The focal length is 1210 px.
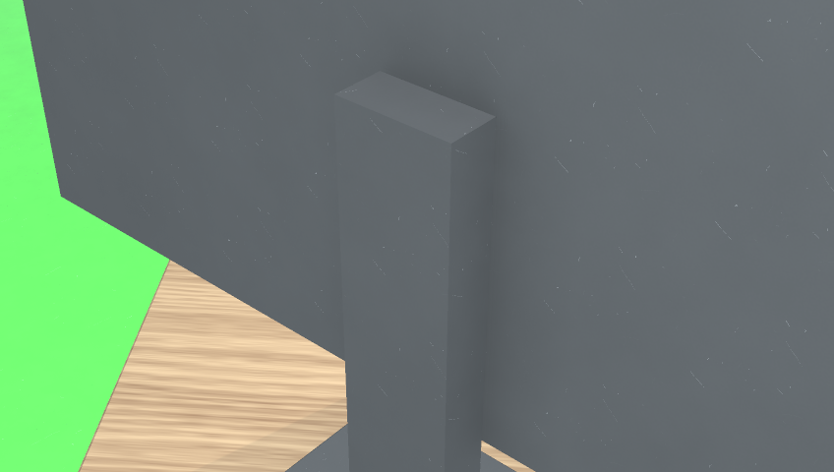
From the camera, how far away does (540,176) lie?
1.399ft

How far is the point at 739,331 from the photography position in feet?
1.30

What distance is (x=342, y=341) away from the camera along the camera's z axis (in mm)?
554

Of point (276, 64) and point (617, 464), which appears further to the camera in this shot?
point (276, 64)

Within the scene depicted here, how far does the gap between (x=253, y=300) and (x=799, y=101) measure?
31.6 centimetres

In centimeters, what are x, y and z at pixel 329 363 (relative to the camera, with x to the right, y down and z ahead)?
(-5.4, 7.9, 74.5)

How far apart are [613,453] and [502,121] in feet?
0.45

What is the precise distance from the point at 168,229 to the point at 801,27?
367mm

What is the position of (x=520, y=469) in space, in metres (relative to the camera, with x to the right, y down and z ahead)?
(0.058, 0.130, 0.671)

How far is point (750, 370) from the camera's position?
0.40 m

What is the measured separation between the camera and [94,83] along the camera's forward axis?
0.60 metres

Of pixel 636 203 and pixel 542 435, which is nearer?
pixel 636 203

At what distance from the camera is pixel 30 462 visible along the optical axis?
1527 mm

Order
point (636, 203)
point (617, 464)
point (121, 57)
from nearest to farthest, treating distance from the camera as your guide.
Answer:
point (636, 203)
point (617, 464)
point (121, 57)

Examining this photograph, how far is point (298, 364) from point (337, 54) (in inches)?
12.44

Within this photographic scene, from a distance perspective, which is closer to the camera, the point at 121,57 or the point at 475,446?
the point at 475,446

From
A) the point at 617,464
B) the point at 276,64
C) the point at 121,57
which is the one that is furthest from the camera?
the point at 121,57

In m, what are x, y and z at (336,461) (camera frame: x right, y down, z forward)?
(-0.044, 0.124, 0.661)

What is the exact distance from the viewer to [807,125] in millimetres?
348

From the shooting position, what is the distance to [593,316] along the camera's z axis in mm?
439

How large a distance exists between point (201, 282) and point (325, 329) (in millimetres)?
275

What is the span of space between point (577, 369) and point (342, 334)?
13.4 cm

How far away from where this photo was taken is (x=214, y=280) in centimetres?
60.5
